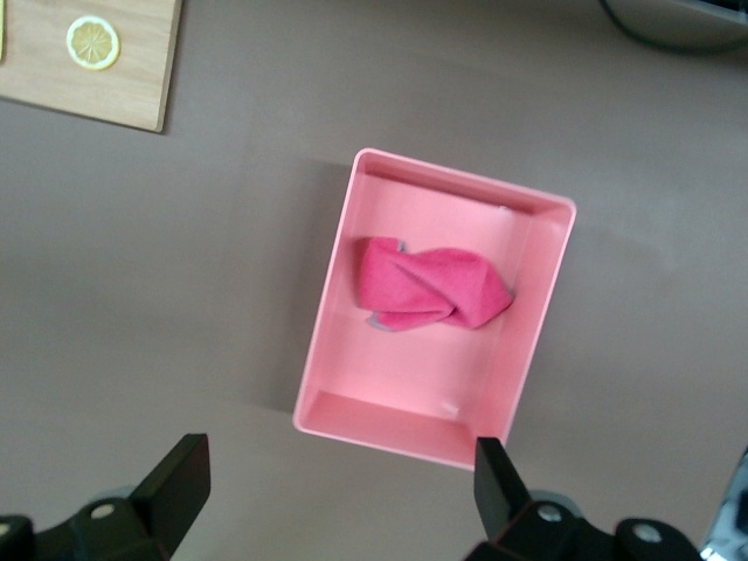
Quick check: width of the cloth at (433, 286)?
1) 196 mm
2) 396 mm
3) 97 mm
3
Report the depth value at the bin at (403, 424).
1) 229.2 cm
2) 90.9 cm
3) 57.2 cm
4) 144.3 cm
3
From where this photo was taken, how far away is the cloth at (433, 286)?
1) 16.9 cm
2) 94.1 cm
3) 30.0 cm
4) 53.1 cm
4
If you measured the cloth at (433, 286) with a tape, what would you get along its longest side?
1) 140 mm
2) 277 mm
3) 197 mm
3
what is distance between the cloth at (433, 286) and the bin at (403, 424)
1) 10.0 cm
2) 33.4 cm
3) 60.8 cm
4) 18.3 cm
4
